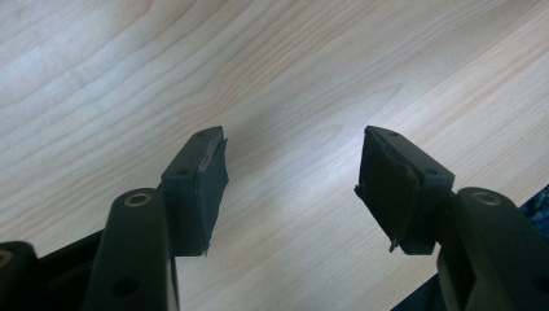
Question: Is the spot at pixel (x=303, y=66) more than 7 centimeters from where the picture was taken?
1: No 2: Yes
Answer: 2: Yes

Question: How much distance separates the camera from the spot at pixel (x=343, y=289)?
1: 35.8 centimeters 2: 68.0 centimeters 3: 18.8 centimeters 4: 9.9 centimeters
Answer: 3: 18.8 centimeters

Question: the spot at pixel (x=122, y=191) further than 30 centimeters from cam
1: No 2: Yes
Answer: 1: No

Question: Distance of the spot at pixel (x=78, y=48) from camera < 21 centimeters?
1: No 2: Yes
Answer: 2: Yes

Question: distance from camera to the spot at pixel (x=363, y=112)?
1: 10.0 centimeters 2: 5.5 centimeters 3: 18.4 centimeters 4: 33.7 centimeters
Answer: 3: 18.4 centimeters

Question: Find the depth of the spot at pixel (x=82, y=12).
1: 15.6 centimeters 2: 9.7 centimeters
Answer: 1: 15.6 centimeters

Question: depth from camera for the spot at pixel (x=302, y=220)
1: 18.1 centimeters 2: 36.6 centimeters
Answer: 1: 18.1 centimeters

